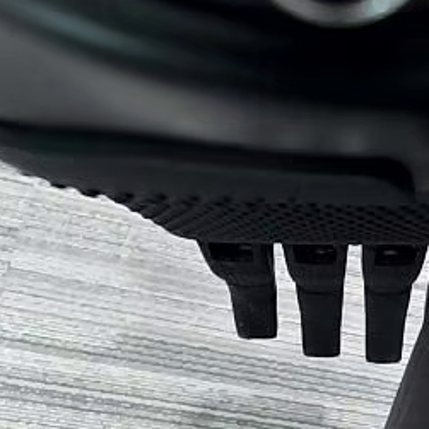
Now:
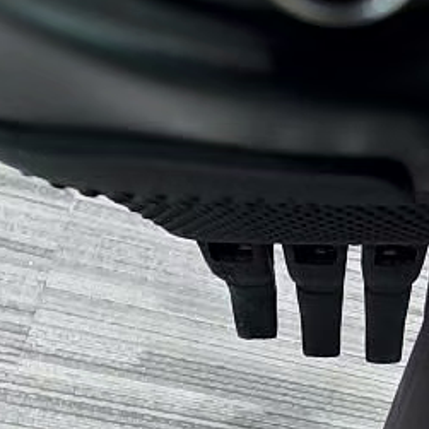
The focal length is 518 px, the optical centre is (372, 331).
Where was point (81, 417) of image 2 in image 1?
[52, 406]
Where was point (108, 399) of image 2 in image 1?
[81, 386]
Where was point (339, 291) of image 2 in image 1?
on the gripper
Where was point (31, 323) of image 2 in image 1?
out of view
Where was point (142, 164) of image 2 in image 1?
on the gripper
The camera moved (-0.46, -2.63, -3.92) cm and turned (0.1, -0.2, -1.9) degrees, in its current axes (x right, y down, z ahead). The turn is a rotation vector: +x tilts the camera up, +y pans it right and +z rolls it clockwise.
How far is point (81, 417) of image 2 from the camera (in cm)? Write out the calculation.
Match in image 1: (52, 406)
Lens distortion: small
Without the rotation = (52, 406) rotated by (-0.1, 0.2, 1.9) degrees = (52, 396)
Disparity in x = 52 - 81 = -29 px
Pixels from centre = 52 - 372 = -320 px
Depth = (focal length * move right - pixels from centre * move ahead) / disparity = (518 * (-0.46) - (-320) * (-3.92)) / (-29) = (-238.28 - 1254.4) / (-29) = -1492.68 / (-29) = 51.5 cm
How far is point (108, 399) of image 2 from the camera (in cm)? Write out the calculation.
Match in image 1: (81, 386)
Lens distortion: small
Without the rotation = (81, 386) rotated by (-0.1, 0.2, 1.9) degrees = (82, 377)
Disparity in x = 82 - 108 = -26 px
Pixels from centre = 82 - 372 = -290 px
Depth = (focal length * move right - pixels from centre * move ahead) / disparity = (518 * (-0.46) - (-290) * (-3.92)) / (-26) = (-238.28 - 1136.8) / (-26) = -1375.08 / (-26) = 52.9 cm
